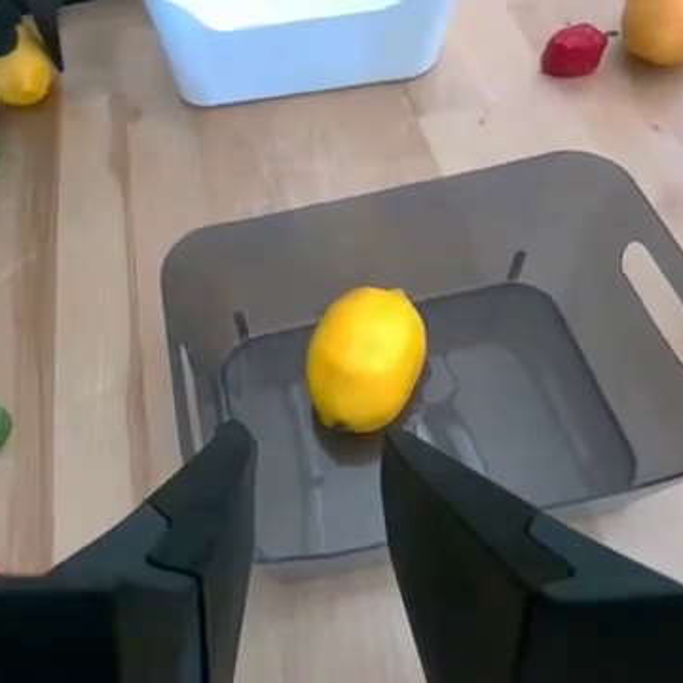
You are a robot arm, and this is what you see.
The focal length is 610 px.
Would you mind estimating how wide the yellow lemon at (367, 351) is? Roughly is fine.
5 centimeters.
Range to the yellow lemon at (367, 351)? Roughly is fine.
26 centimeters.
